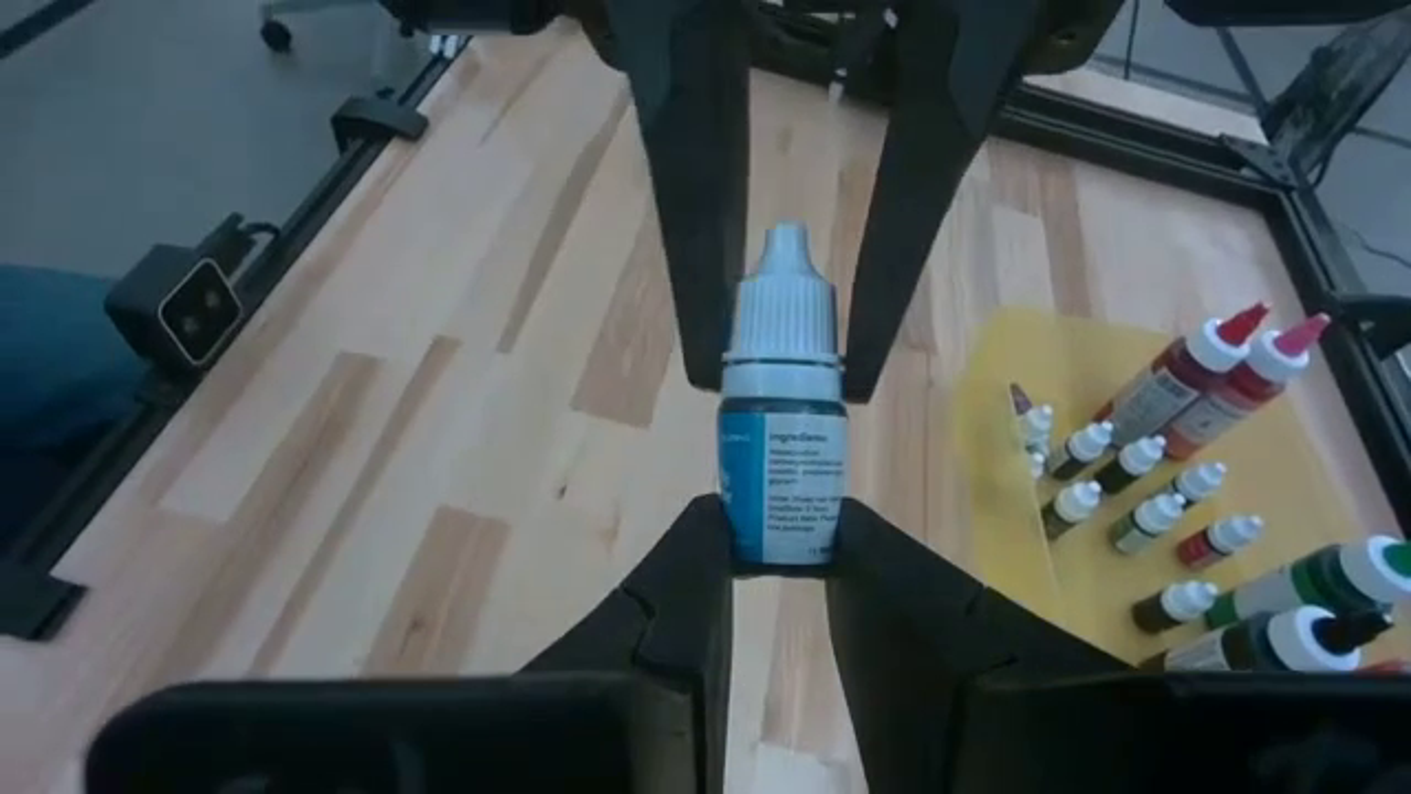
[request] The bottle at (781, 426) length? (in cm) Digits only.
[reply] 5.0
[request] Which sits further from the lens, the bottle at (781, 426) or the white cap at (1187, 596)?
[reply] white cap
[request] gripper aperture needed for the bottle at (781, 426)? (in cm) Digits only.
[reply] 1.7
